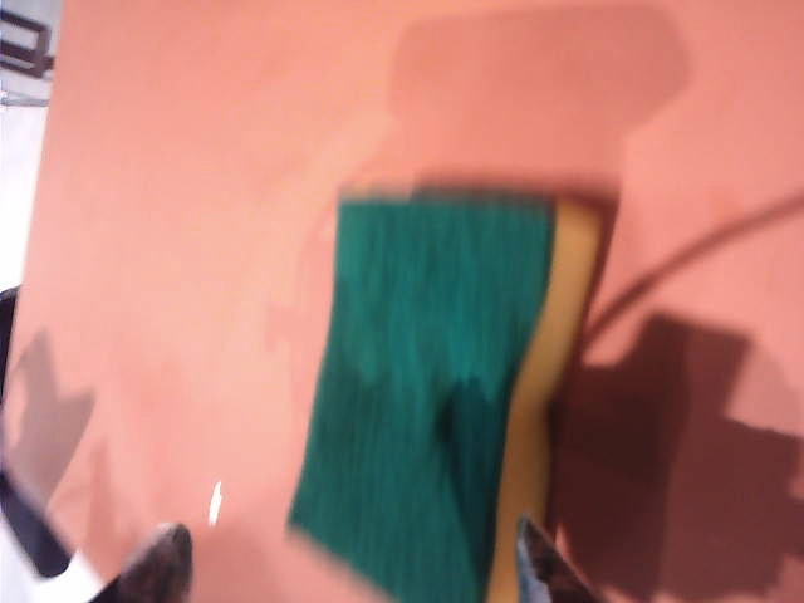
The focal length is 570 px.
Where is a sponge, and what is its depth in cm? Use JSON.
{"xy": [427, 426], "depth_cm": 14.9}
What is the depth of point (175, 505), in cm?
27.6
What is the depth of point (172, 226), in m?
0.29
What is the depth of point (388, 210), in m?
0.16
